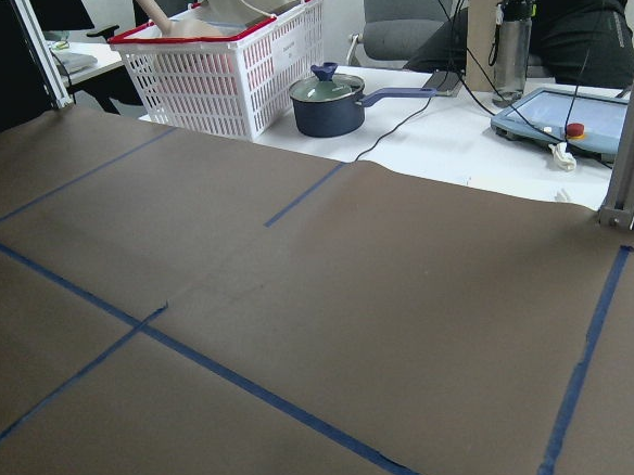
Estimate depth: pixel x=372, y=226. 62.0 cm
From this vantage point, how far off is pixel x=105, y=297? 58.2 cm
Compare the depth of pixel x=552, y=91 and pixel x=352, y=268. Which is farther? pixel x=552, y=91
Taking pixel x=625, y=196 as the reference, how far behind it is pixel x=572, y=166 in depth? 30.2 cm
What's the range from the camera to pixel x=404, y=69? 132.1 cm
